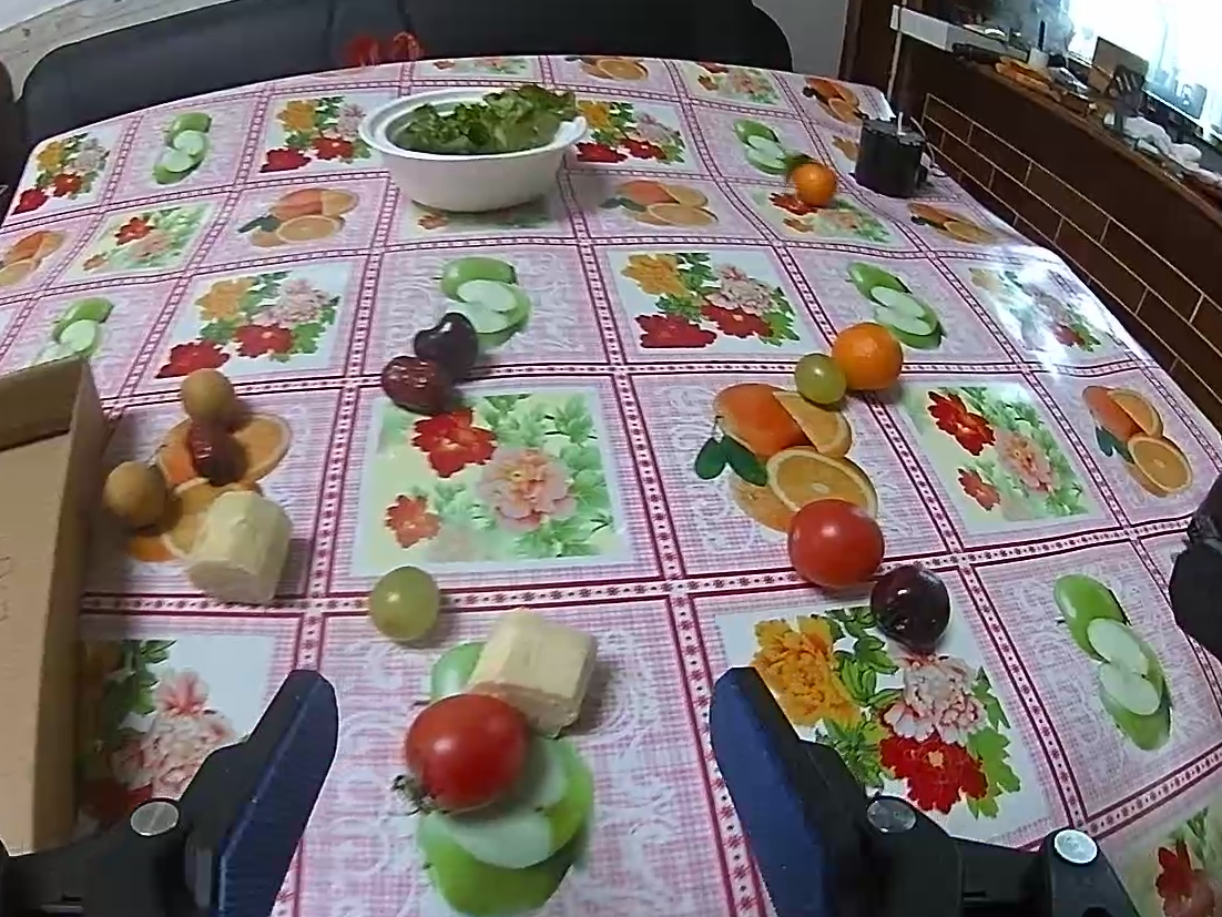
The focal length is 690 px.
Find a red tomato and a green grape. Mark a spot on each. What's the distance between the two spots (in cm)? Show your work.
Red tomato: pixel (466, 746), depth ≈ 16.3 cm
Green grape: pixel (404, 602), depth ≈ 20.7 cm
Difference across the image ≈ 3.7 cm
Depth difference = 20.7 - 16.3 = 4.4 cm
Total distance = √(difference across the image² + depth difference²) = √(3.7² + 4.4²) = 5.7 cm
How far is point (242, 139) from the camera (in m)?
0.474
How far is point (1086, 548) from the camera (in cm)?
23.4
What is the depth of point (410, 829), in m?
0.172
